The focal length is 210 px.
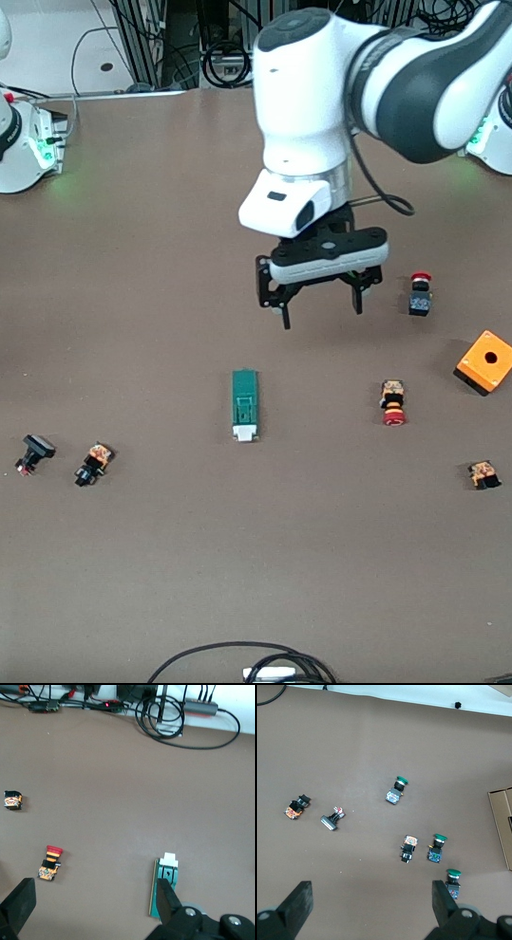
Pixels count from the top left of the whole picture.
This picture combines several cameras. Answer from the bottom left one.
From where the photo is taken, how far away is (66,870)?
47.2 centimetres

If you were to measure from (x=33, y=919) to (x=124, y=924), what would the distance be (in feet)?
0.658

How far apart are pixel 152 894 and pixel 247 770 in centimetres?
41.9

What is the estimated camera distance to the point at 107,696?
647 mm

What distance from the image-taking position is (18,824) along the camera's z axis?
50.1 cm

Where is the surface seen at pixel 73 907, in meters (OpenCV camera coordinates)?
(-0.121, 0.212, 0.448)

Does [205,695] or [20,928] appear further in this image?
[205,695]

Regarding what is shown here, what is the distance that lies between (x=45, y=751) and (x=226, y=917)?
0.591 meters

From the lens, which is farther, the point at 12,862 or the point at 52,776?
the point at 52,776

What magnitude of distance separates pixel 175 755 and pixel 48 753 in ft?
1.179

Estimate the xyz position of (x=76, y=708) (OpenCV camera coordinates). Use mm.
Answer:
(-158, -319, 623)

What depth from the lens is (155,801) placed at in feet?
1.770

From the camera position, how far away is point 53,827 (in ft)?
1.652

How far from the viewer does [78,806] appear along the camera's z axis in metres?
0.525

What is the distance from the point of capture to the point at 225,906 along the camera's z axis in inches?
18.36

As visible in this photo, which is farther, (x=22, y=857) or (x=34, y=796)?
(x=34, y=796)

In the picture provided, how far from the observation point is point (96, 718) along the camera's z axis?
2.014 ft
